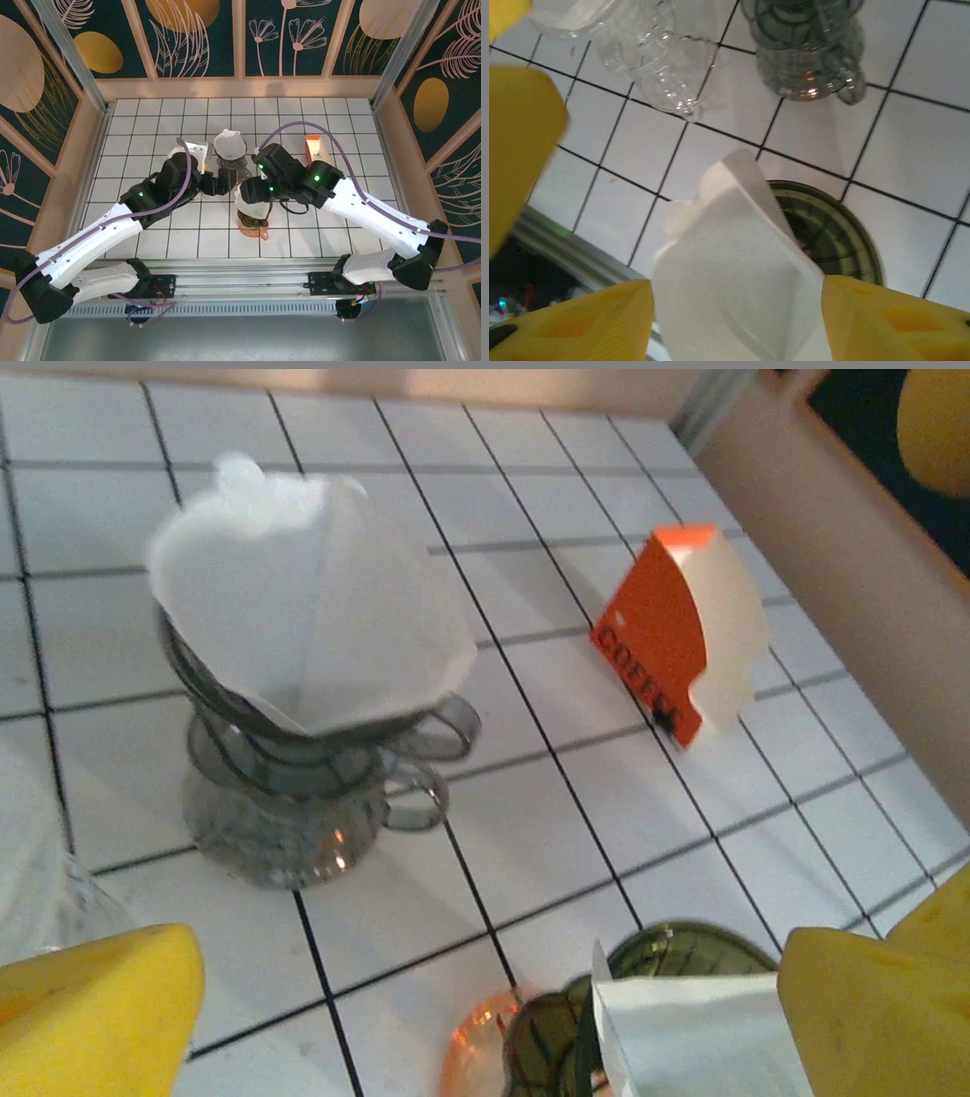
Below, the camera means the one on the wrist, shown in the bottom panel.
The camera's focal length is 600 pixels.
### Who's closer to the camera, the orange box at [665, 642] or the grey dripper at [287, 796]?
The grey dripper.

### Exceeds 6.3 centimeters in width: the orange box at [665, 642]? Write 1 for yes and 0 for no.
1

